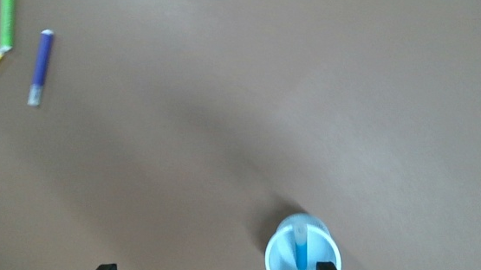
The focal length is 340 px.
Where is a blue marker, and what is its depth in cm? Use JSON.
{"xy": [45, 42], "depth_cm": 57.7}
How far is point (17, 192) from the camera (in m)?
0.59
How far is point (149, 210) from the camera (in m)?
0.54
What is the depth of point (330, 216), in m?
0.48
